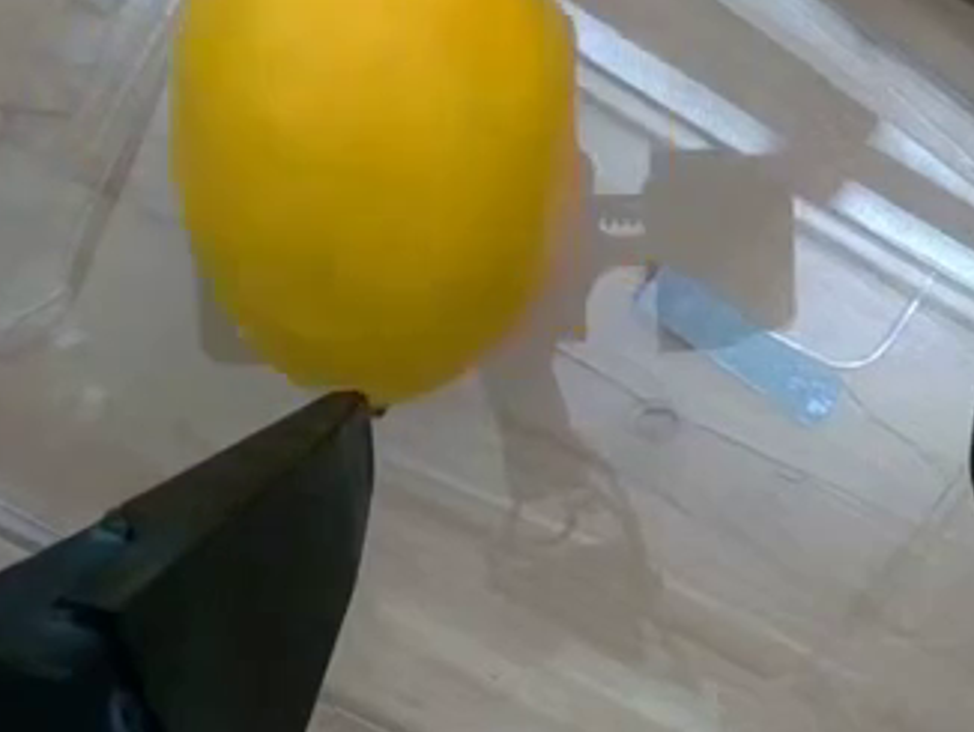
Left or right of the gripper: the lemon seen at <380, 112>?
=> left
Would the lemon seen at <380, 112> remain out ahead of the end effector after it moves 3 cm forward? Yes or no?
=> no
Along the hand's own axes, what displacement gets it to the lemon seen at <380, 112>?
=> left 3.3 cm; up 3.6 cm; forward 1.4 cm
